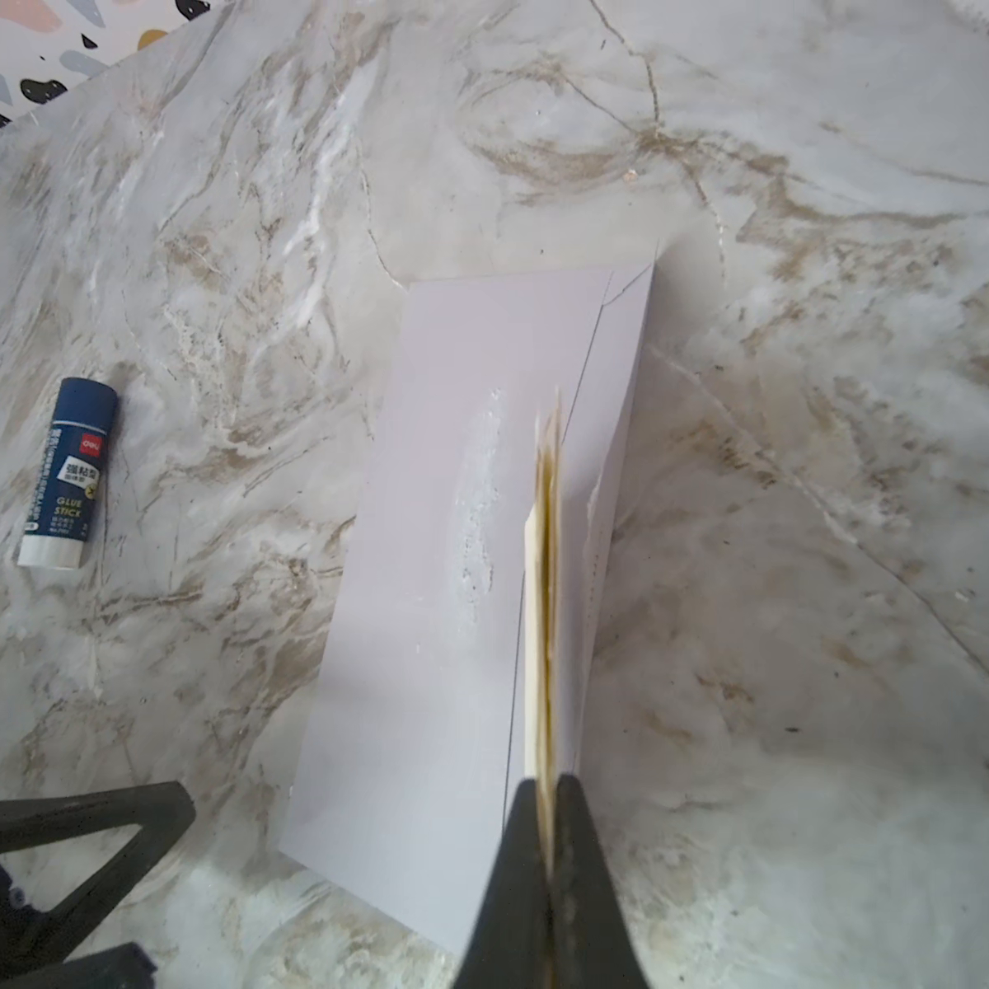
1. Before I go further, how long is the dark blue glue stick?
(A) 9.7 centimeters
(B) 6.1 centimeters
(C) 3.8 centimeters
A
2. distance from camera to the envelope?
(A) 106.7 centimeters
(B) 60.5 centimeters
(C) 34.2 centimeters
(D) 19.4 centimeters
D
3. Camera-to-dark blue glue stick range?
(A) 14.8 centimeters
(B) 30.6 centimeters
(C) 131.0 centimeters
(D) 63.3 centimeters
B
